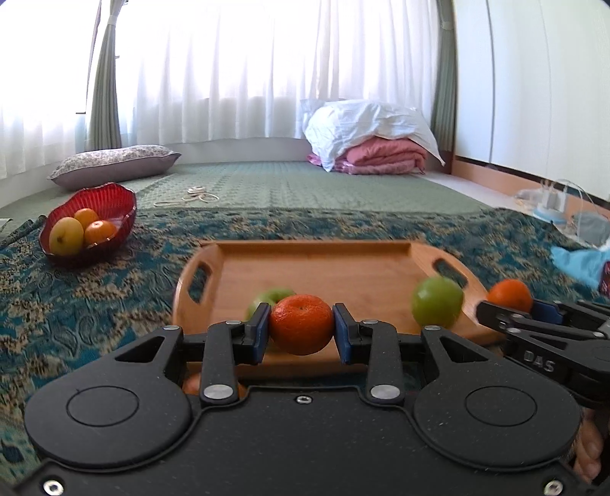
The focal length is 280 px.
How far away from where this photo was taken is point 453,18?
1.316m

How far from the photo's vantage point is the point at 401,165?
1.419 meters

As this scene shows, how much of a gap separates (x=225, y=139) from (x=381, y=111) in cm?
93.9

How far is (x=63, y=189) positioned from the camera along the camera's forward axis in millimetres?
970

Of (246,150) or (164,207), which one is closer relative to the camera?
(164,207)

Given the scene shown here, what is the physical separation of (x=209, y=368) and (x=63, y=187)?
1.442 m

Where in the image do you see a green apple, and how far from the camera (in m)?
(436, 301), 0.256 m

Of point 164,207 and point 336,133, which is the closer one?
point 164,207

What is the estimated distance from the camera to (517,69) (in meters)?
0.918

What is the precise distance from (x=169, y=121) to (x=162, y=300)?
1588 millimetres

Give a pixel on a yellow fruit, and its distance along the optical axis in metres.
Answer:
(66, 236), 0.344 metres

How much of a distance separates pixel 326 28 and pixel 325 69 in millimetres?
292

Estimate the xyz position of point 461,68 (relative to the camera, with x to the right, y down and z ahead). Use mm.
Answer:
(1013, -1104, 1376)

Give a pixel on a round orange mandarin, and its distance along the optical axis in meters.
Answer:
(301,324), 0.124 meters

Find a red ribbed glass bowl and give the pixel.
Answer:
(114,198)

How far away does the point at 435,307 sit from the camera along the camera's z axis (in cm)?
25.5

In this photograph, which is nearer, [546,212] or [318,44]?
[546,212]

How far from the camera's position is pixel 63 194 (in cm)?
93.3

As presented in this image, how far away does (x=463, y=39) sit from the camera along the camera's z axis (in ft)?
4.115

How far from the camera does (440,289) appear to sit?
0.854 feet

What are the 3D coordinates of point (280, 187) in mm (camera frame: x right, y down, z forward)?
(-83, -192, 1013)
